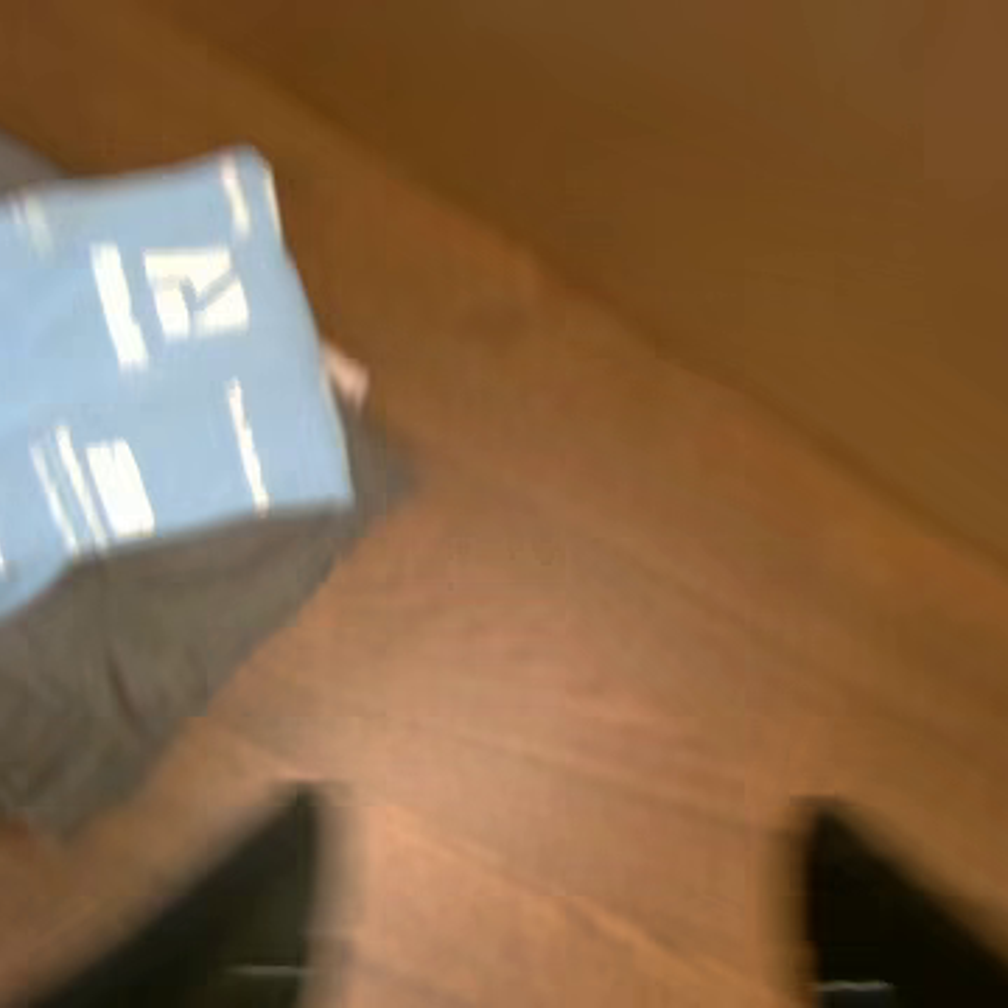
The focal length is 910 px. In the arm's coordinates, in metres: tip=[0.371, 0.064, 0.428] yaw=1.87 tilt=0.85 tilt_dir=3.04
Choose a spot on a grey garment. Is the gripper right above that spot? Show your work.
Grey garment: pixel (15, 726)
Where the gripper would land: (224, 799)
Gap right in the image ~ -0.095 m
Gap up in the image ~ 0.028 m
Image right, in the arm's axes = (cos(yaw), sin(yaw)) = (cos(1.87), sin(1.87)) = (-0.295, 0.956)
Image up, in the arm's axes = (-sin(yaw), cos(yaw)) = (-0.956, -0.295)
Move = gap right * image right + gap up * image up = -0.095 * (-0.295, 0.956) + 0.028 * (-0.956, -0.295) = (0.001, -0.099) m
Target = tip + move = (0.371, 0.064) + (0.001, -0.099) = (0.372, -0.035) m
Length of the move = sqrt(0.001**2 + (-0.099)**2) = 0.099 m
Lined up (within 0.02 m)? 0.099 >= 0.02, so no
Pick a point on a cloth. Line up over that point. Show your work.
Cloth: pixel (35, 421)
Where the gripper would land: (224, 799)
Gap right in the image ~ -0.107 m
Gap up in the image ~ 0.159 m
Image right, in the arm's axes = (cos(yaw), sin(yaw)) = (cos(1.87), sin(1.87)) = (-0.295, 0.956)
Image up, in the arm's axes = (-sin(yaw), cos(yaw)) = (-0.956, -0.295)
Move = gap right * image right + gap up * image up = -0.107 * (-0.295, 0.956) + 0.159 * (-0.956, -0.295) = (-0.120, -0.149) m
Target = tip + move = (0.371, 0.064) + (-0.120, -0.149) = (0.251, -0.085) m
Length of the move = sqrt((-0.120)**2 + (-0.149)**2) = 0.191 m
Lined up before moving (within 0.02 m)? 0.191 >= 0.02, so no
